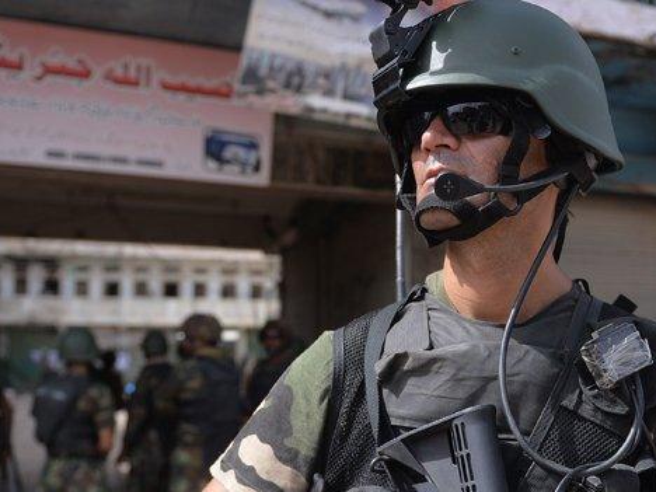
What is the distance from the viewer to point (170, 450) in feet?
18.6

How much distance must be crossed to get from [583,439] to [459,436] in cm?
19

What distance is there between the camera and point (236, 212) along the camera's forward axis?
30.3 ft

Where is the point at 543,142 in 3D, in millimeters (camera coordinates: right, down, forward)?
(360, -174, 1264)

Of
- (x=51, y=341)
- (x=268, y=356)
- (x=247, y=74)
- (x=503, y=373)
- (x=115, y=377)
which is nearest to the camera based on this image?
(x=503, y=373)

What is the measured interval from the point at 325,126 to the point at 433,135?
476cm

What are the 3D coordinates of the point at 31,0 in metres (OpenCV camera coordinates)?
(-1.93, -1.60, 4.95)

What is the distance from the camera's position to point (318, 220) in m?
8.82

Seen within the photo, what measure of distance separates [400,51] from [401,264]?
0.68m

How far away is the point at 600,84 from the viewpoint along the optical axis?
4.46 ft

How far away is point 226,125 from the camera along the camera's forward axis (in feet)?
17.8

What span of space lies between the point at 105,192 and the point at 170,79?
2763 mm

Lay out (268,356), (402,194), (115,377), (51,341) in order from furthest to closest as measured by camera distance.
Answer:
1. (51,341)
2. (115,377)
3. (268,356)
4. (402,194)

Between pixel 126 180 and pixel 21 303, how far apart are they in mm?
41127

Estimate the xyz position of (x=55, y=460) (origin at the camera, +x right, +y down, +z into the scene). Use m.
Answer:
(-1.87, 1.47, 5.22)

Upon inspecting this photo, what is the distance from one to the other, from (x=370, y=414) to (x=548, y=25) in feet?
2.41

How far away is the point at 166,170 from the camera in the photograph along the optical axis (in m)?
5.27

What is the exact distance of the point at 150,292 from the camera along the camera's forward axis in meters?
44.7

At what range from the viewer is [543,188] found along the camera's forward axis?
4.02 ft

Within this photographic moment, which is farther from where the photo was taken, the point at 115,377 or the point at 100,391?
the point at 115,377

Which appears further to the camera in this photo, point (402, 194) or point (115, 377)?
point (115, 377)

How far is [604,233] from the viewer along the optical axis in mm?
6731

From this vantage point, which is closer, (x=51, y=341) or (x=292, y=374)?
(x=292, y=374)
